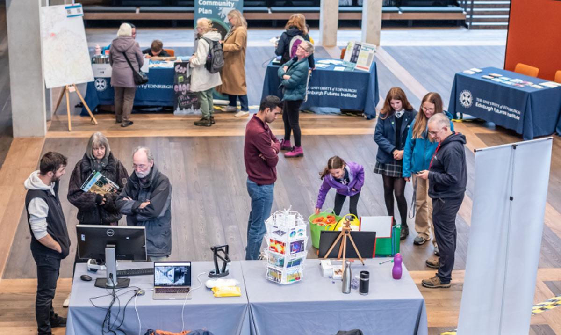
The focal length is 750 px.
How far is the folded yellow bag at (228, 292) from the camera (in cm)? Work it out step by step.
Edge pixels: (212, 292), (240, 291)
Actual span: about 19.5 cm
Apparent span = sqrt((240 - 212)^2 + (292 - 291)^2) = 28 px
Distance from the camera = focal length * actual span / apparent span = 750 * 19.5 / 28 = 522.3 cm
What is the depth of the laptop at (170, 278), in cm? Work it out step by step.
Edge pixels: (153, 280), (191, 280)
Actual span: about 26.4 cm
Apparent span = 191 - 153 = 38 px
Distance from the camera = focal length * actual span / apparent span = 750 * 26.4 / 38 = 521.1 cm
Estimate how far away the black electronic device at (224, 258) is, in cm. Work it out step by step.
Edge pixels: (221, 245), (218, 277)
Actual span: about 23.6 cm
Apparent span = sqrt((221 - 218)^2 + (277 - 245)^2) = 32 px
Distance from the camera = focal length * actual span / apparent span = 750 * 23.6 / 32 = 553.1 cm
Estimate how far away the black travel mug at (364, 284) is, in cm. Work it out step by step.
Edge pixels: (364, 270), (363, 295)
Actual span: about 17.3 cm
Apparent span = sqrt((364 - 363)^2 + (295 - 270)^2) = 25 px
Distance from the camera = focal length * actual span / apparent span = 750 * 17.3 / 25 = 519.0 cm
